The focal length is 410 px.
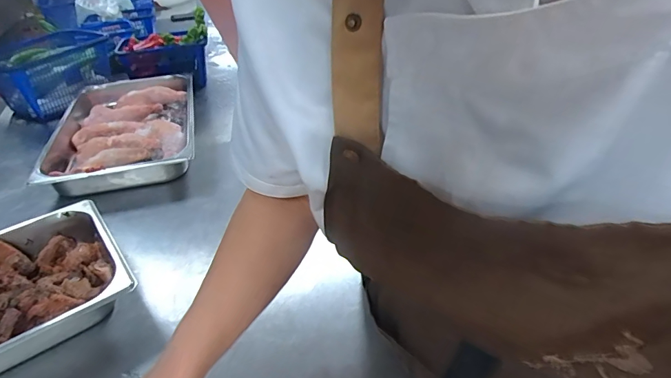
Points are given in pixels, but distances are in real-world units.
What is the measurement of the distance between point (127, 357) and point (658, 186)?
0.55 m

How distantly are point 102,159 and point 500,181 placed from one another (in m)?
0.83

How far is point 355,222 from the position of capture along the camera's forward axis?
0.28m

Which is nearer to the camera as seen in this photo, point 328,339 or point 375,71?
point 375,71

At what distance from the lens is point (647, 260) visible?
18.9 cm

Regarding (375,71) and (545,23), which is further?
(375,71)

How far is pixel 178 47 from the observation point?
1157 millimetres

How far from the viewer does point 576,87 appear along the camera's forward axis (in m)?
0.18

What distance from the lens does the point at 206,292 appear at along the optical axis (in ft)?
1.10

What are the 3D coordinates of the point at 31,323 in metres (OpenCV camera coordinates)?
(-0.406, 0.179, 0.489)

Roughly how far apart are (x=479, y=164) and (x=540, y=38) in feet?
0.22

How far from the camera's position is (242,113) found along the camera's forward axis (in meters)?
0.34

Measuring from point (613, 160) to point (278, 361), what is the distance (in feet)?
1.39

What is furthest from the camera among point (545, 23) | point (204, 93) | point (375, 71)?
point (204, 93)

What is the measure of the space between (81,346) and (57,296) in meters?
0.08

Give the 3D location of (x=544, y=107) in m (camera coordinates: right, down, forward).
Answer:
(0.087, -0.034, 0.188)

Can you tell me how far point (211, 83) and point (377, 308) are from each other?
3.444 feet

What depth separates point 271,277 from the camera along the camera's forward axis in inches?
14.62

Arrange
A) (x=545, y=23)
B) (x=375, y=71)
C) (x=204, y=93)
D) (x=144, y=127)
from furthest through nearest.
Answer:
(x=204, y=93)
(x=144, y=127)
(x=375, y=71)
(x=545, y=23)

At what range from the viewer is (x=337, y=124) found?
0.27 m

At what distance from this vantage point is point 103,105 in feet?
3.29

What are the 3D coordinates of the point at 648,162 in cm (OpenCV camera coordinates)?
(12.3, -1.0, 18.1)

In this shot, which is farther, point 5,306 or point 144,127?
point 144,127
